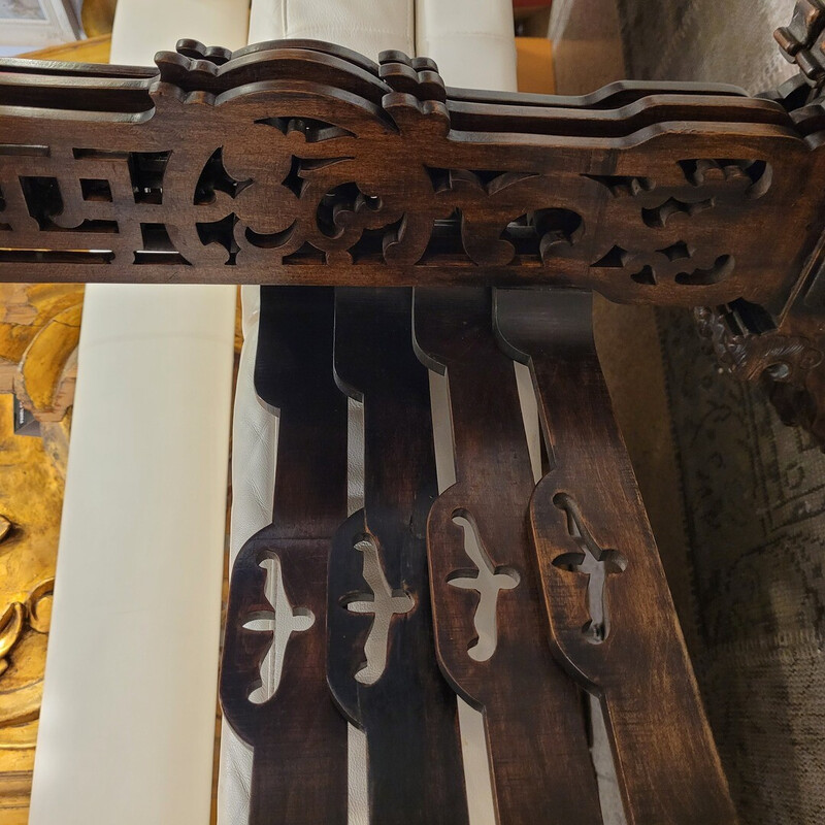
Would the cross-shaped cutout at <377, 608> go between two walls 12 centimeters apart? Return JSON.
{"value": true}
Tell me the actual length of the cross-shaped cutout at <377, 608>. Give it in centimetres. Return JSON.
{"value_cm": 11.0}
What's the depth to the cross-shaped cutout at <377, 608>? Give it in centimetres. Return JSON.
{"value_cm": 81.2}
